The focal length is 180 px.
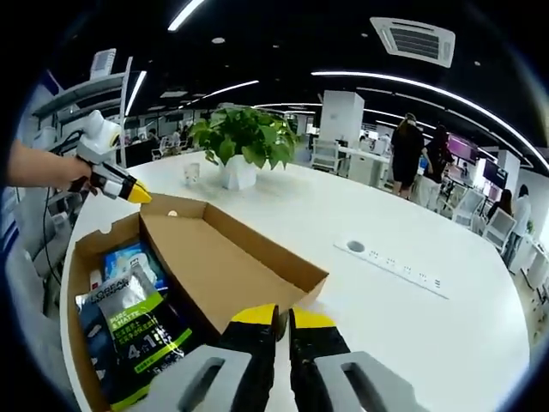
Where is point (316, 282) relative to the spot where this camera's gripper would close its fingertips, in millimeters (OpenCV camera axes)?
(36, 29, 106)

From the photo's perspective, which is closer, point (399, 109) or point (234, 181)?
point (234, 181)

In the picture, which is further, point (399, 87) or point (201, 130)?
point (399, 87)

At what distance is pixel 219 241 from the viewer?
30.0cm

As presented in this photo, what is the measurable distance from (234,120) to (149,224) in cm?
38.0

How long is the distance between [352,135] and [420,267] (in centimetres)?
536.6

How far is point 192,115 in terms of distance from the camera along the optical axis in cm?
512.4

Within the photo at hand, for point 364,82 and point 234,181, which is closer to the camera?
point 234,181

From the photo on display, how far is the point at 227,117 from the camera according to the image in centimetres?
44.6

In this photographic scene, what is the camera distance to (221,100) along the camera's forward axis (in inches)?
208.42

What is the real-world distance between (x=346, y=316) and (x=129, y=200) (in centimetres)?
38.8

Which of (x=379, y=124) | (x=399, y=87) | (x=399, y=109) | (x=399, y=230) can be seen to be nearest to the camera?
(x=399, y=230)

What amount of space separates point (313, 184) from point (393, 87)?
4.89 meters

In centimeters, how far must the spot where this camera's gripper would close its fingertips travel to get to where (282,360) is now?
11.0

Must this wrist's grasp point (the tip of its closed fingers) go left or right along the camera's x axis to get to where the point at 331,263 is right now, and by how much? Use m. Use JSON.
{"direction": "right", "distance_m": 0.081}

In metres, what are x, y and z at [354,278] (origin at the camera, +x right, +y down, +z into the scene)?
(0.127, 0.101, 0.289)

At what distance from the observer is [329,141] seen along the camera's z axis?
2897 millimetres

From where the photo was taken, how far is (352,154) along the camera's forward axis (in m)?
2.71

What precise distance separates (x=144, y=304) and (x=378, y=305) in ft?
1.04

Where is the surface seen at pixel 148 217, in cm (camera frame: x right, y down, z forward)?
(-23.4, -0.6, 25.5)

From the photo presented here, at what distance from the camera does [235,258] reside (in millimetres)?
263

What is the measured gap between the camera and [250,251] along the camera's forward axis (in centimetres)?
29.7

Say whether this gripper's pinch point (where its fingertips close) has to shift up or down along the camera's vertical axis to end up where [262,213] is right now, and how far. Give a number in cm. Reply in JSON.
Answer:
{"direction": "up", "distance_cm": 7.5}

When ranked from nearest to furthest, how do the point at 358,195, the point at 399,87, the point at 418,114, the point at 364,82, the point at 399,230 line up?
the point at 399,230
the point at 358,195
the point at 399,87
the point at 364,82
the point at 418,114

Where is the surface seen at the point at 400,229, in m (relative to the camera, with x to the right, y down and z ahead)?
(0.355, 0.026, 0.463)

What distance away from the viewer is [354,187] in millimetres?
797
